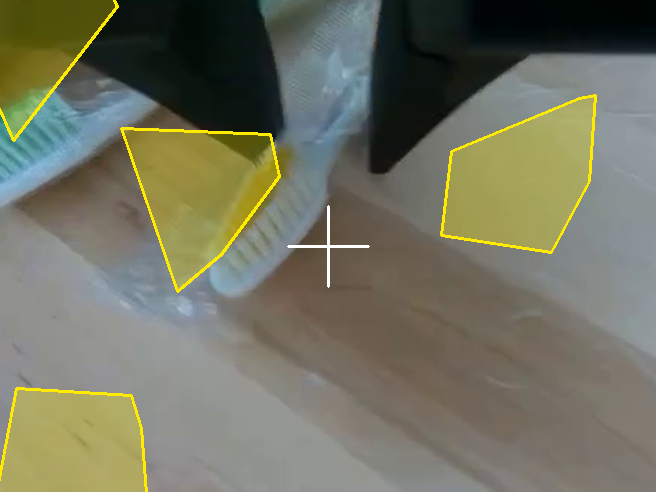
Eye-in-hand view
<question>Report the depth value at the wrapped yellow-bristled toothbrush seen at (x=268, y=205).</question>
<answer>3.8 inches.</answer>
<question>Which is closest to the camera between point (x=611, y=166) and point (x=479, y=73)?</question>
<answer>Point (x=479, y=73).</answer>
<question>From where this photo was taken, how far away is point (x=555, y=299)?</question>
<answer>3.3 inches.</answer>
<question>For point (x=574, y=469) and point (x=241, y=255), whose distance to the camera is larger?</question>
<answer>Point (x=241, y=255).</answer>
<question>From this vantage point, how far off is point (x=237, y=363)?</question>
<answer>3.7 inches.</answer>
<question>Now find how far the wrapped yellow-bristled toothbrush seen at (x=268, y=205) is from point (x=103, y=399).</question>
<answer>1.9 inches.</answer>
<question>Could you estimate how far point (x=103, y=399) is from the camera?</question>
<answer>3.9 inches.</answer>
